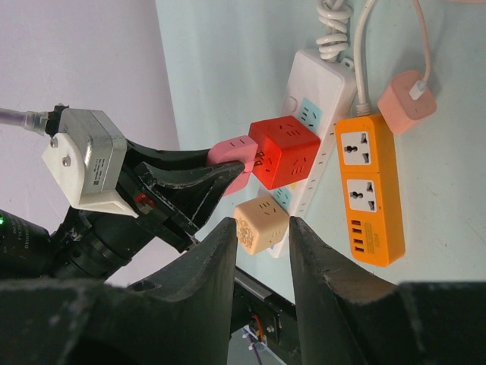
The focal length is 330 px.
(1) Check: the pink plug seen at <231, 156> lies to the left of the end effector?
Solution: Yes
(2) What lateral correction lines the TCP up with the red cube seen at <285, 148>? [cm] Use signs: + is right.
Solution: 2.3
(3) What's the camera's distance to the red cube seen at <285, 148>? [cm]
Solution: 34.4
